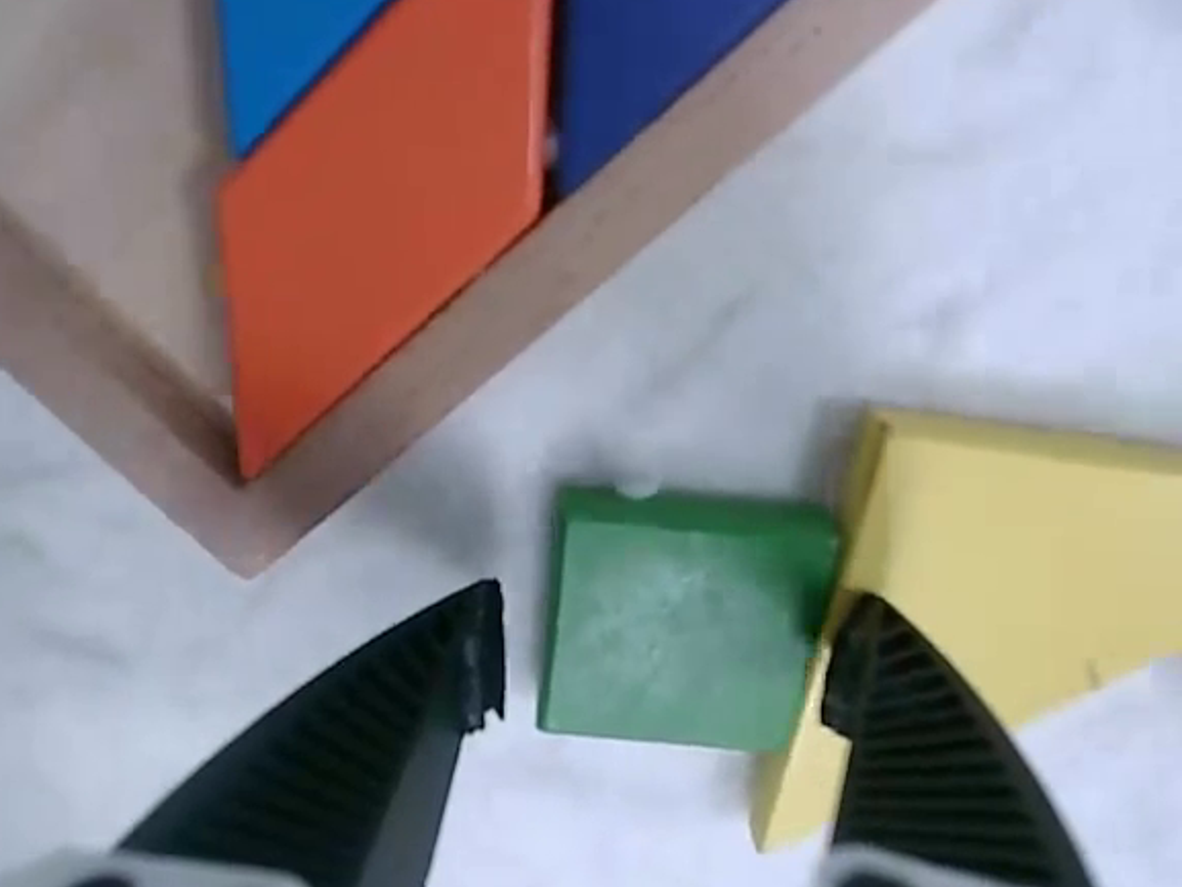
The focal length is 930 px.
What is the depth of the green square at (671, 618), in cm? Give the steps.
True size ≈ 3.6 cm
Edges: (546, 609), (820, 630)
Size in the image = √((820 - 546)² + (630 - 609)²) = 275 px
Distance from the camera = focal length × true size / size in the image = 930 × 3.6 / 275 = 12.2 cm
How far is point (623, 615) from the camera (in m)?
0.12
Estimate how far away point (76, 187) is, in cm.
10.5
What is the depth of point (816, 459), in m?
0.12
